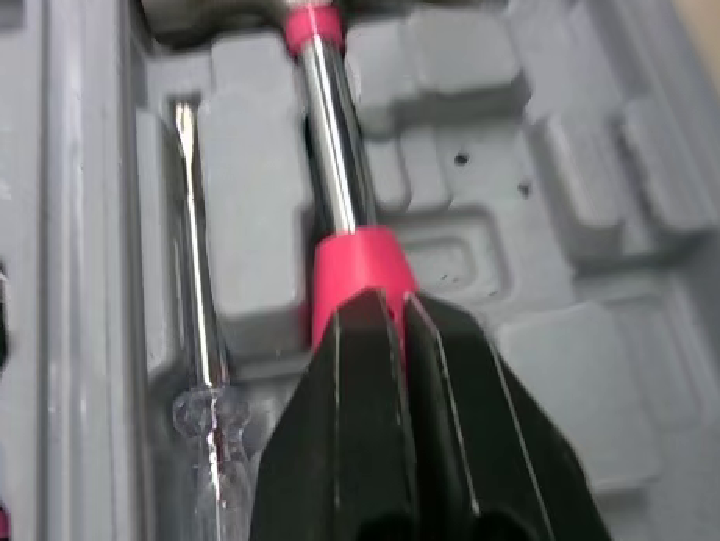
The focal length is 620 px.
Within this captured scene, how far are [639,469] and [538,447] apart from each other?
3.8 centimetres

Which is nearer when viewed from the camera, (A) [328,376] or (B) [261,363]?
(A) [328,376]

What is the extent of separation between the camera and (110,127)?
0.379 ft

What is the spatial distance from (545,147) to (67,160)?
0.300 feet

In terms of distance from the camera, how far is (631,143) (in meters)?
0.115

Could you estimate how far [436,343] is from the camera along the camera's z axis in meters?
0.078

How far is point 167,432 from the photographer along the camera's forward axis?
0.319ft

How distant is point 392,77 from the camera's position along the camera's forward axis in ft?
0.398

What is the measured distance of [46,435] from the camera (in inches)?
3.80

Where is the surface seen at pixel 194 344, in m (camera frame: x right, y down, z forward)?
(-0.028, 0.013, 0.104)

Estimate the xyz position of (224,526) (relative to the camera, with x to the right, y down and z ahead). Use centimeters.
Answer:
(-2.1, 3.9, 9.2)

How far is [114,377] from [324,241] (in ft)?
0.139

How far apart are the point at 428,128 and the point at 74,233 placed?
0.069 metres

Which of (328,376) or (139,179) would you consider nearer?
(328,376)

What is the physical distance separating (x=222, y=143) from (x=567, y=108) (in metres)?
0.067

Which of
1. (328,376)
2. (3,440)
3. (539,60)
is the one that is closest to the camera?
(328,376)

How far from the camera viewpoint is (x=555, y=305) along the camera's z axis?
0.366 ft

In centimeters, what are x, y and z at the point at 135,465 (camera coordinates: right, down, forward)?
(-3.4, 2.9, 9.1)

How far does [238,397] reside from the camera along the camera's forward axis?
0.101 metres

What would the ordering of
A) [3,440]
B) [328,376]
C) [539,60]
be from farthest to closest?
1. [539,60]
2. [3,440]
3. [328,376]

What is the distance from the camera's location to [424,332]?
0.085 metres

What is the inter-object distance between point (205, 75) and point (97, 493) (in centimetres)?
8.3
